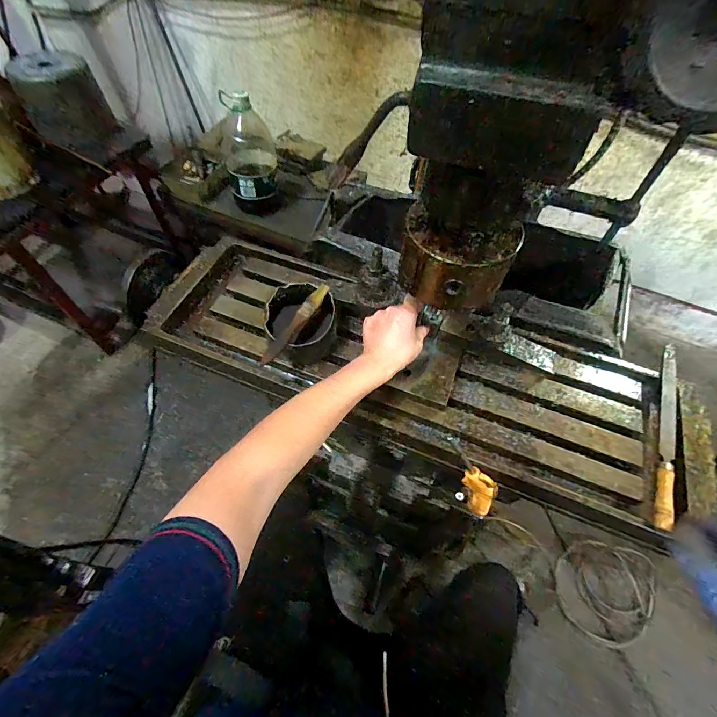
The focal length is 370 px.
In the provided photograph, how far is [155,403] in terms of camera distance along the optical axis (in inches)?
55.97

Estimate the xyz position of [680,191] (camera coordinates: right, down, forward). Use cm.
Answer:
(108.6, -56.6, 129.8)

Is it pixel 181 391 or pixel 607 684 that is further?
pixel 181 391

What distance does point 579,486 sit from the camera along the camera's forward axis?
47.9 centimetres

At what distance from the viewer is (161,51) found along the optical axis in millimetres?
1634

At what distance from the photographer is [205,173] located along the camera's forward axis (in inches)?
58.46

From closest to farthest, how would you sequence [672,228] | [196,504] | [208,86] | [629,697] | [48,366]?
[196,504] → [629,697] → [672,228] → [48,366] → [208,86]

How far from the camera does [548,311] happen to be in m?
0.582

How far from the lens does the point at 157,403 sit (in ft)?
4.689

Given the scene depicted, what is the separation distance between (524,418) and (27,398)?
6.148 ft

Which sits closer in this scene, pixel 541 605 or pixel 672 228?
pixel 541 605

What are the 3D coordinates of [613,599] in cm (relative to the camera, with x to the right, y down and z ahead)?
(74.5, 70.9, 111.3)

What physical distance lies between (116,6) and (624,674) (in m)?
2.862

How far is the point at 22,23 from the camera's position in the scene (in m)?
1.486

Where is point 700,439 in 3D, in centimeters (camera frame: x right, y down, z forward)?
(45.0, 10.7, 50.6)

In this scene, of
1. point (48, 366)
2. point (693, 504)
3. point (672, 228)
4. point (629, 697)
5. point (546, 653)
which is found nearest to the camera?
point (693, 504)

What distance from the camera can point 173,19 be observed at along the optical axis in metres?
1.541

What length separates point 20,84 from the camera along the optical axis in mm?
1055

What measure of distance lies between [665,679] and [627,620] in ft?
0.436

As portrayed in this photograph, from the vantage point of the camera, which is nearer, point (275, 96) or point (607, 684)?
point (607, 684)

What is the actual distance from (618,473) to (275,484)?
428 mm

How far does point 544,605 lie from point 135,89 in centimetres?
261.8

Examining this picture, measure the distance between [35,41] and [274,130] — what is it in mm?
1084
